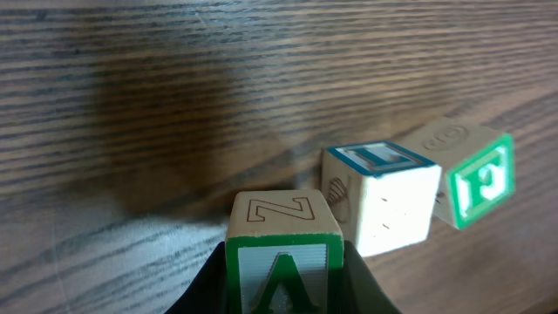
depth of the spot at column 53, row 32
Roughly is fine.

7 centimeters

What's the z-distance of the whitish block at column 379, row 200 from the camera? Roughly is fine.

9 centimeters

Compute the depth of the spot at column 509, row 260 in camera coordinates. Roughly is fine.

19 centimeters

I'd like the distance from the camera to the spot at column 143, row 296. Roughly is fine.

11 centimeters

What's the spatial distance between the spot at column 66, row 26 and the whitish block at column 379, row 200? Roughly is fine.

10 centimeters

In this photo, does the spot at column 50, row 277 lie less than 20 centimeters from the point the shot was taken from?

yes

